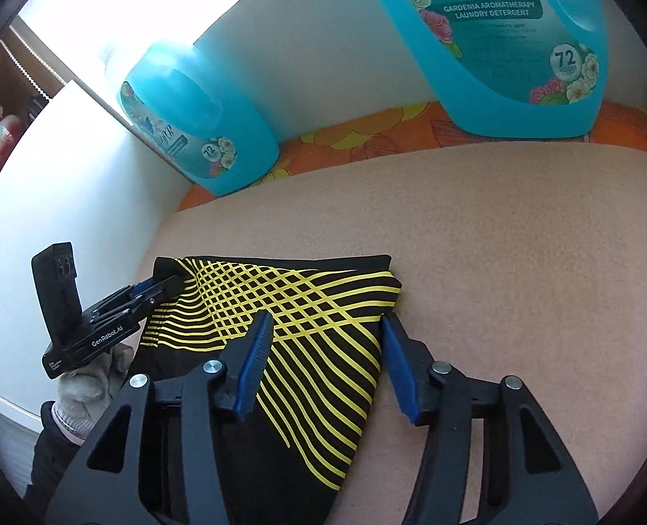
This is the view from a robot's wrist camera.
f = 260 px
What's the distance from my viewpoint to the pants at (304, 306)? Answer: 139 millimeters.
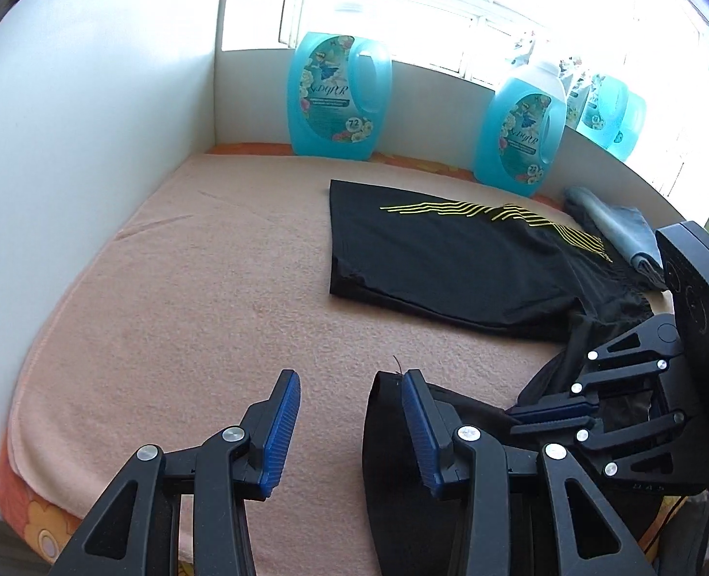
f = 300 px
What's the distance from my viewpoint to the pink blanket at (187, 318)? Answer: 194 millimeters.
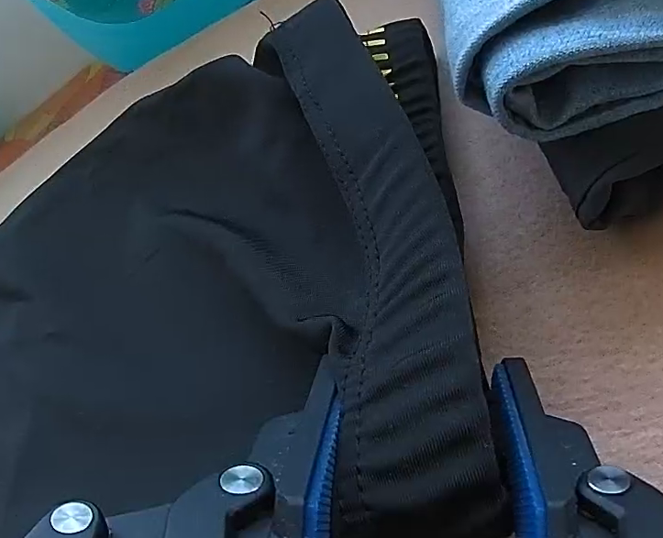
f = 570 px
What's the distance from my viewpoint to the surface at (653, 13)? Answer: 93 millimeters.
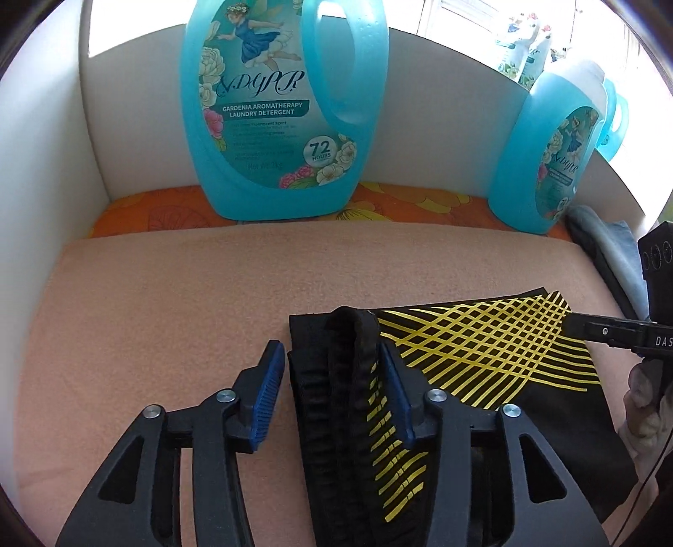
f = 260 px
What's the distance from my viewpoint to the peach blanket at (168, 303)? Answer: 148 millimeters.
